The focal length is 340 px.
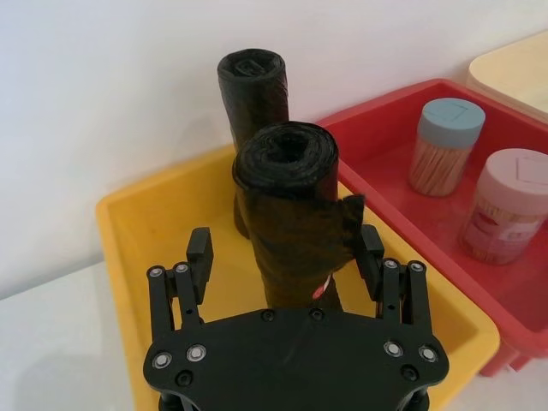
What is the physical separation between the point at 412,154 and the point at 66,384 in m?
0.392

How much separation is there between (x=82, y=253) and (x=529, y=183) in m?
0.377

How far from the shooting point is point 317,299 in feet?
0.623

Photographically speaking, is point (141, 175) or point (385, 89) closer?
point (141, 175)

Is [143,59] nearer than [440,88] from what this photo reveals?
Yes

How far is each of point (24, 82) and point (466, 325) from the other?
0.997 feet

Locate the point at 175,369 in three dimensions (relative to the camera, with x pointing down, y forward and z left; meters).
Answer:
(0.049, 0.100, 0.029)

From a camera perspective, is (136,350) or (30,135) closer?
(136,350)

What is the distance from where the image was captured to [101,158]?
0.277m

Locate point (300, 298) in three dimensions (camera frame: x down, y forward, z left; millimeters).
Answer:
(51, 185, -15)

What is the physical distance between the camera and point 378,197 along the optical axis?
0.252 meters

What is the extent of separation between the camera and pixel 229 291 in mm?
285

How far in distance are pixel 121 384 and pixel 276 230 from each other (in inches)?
7.50

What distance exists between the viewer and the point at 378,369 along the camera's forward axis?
9.9 cm

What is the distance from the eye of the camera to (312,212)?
0.443 feet

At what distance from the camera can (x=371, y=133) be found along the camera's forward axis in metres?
0.361

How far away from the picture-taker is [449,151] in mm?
294

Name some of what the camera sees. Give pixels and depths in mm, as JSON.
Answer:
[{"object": "garbage bag", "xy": [289, 214], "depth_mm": 136}]
